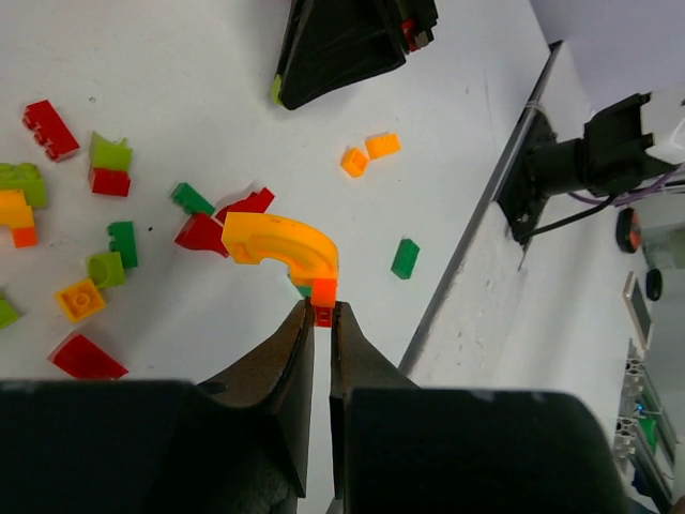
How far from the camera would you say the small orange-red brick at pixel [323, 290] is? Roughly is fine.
approx. 0.14 m
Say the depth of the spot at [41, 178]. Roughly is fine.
approx. 0.18 m
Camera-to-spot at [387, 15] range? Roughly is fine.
approx. 0.22 m
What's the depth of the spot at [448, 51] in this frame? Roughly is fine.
approx. 0.44 m
